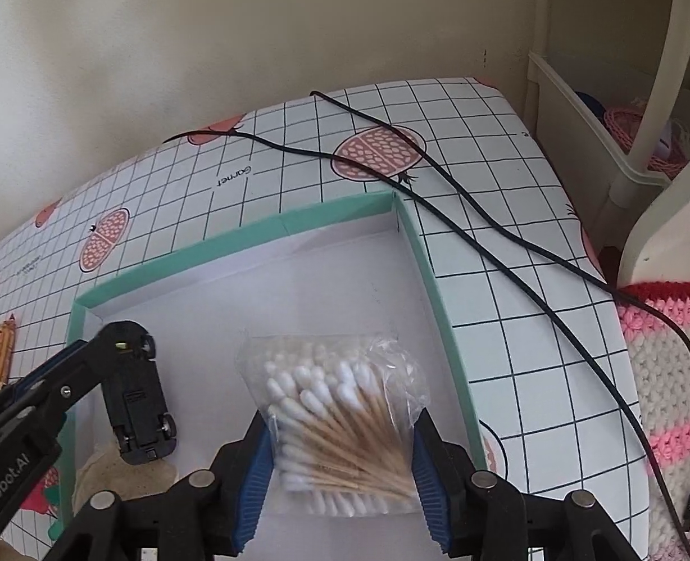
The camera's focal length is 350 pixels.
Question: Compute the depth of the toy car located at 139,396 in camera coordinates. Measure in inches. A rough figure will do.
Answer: 6 inches

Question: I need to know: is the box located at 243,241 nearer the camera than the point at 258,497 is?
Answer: nope

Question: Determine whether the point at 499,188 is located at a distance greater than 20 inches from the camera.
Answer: nope

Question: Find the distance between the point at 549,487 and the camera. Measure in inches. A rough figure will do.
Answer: 5 inches

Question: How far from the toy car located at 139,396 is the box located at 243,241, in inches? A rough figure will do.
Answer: 4 inches

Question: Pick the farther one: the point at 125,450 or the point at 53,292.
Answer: the point at 53,292

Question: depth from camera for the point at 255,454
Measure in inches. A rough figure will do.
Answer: 3 inches

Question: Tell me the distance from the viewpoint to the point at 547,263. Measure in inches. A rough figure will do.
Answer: 7 inches

